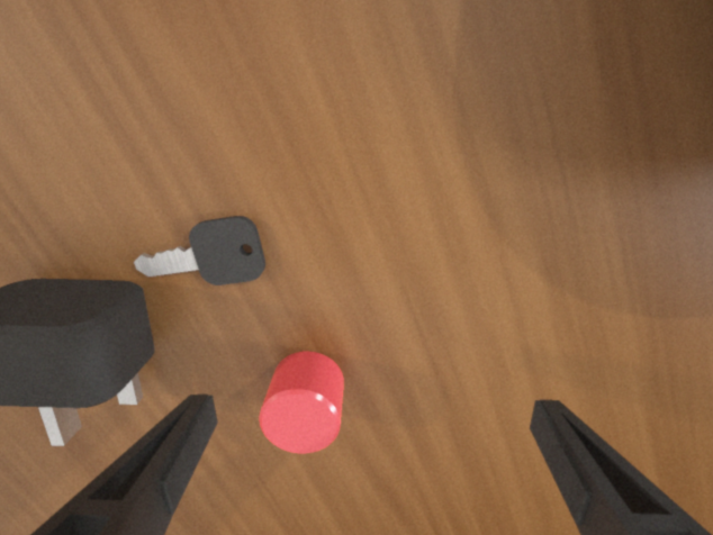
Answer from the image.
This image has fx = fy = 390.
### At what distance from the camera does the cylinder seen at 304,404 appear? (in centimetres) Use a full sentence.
The range from the camera to the cylinder seen at 304,404 is 12.0 centimetres.

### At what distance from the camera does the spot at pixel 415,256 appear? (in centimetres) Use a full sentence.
The range from the camera to the spot at pixel 415,256 is 12.6 centimetres.

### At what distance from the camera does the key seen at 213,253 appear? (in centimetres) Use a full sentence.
The range from the camera to the key seen at 213,253 is 12.4 centimetres.

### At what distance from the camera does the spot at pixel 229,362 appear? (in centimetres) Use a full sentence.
The range from the camera to the spot at pixel 229,362 is 14.2 centimetres.

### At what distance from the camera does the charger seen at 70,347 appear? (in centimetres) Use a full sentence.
The range from the camera to the charger seen at 70,347 is 10.2 centimetres.

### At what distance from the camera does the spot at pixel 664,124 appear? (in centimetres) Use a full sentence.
The range from the camera to the spot at pixel 664,124 is 11.0 centimetres.

